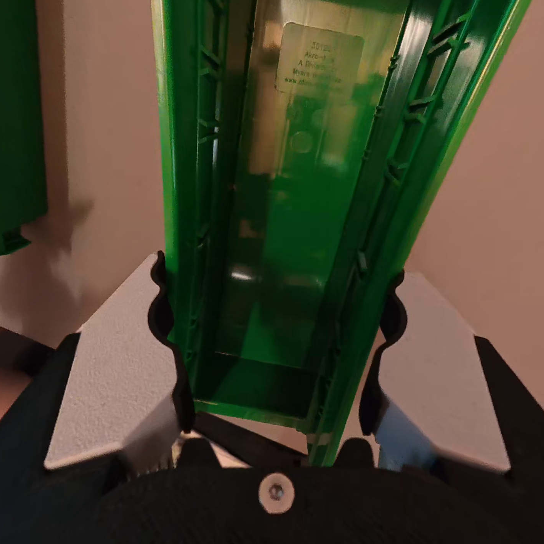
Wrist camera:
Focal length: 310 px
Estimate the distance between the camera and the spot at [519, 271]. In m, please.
0.233 m.
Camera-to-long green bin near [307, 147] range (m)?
0.173 m.
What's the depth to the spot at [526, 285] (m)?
0.236 m.
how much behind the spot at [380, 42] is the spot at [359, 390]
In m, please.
0.160 m.
